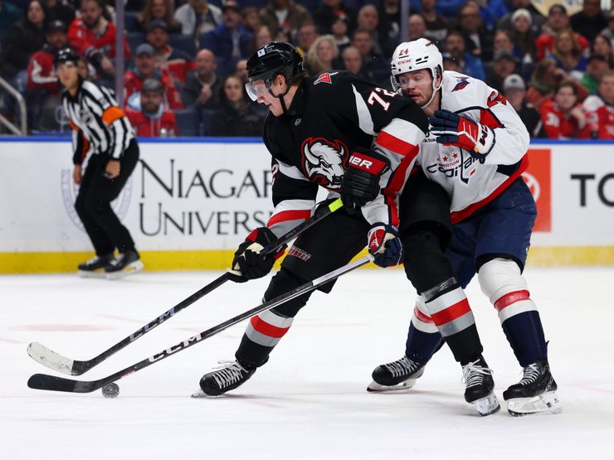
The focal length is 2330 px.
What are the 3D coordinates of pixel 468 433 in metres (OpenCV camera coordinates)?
(0.39, 0.50, 5.68)

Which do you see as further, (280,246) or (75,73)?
(75,73)

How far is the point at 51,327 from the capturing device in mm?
10168

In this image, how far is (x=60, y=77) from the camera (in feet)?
48.3

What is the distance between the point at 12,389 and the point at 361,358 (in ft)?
5.99

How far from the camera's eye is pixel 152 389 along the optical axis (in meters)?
7.03

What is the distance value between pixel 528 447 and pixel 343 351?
3.50 meters

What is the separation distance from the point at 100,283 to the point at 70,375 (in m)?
7.33

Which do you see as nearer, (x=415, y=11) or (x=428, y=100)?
(x=428, y=100)

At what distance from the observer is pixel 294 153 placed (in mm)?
6840

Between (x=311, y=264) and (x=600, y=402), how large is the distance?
918mm

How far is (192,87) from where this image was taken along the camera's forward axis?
16731mm

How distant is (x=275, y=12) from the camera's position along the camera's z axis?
1842 centimetres

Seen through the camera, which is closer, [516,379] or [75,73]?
[516,379]

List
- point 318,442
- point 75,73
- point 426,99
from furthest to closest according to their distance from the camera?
point 75,73 > point 426,99 > point 318,442

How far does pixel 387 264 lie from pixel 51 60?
10.3m

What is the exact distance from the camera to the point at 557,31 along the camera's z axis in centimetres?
1941

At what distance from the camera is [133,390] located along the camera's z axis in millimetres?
6998

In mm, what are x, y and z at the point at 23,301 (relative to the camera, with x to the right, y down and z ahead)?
(-1491, 375, 12268)

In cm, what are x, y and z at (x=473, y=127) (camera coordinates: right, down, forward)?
(45, -28, 633)

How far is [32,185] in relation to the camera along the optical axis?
15.6 metres

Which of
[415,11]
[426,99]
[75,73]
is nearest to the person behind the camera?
[426,99]

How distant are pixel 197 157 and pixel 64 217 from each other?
101 cm
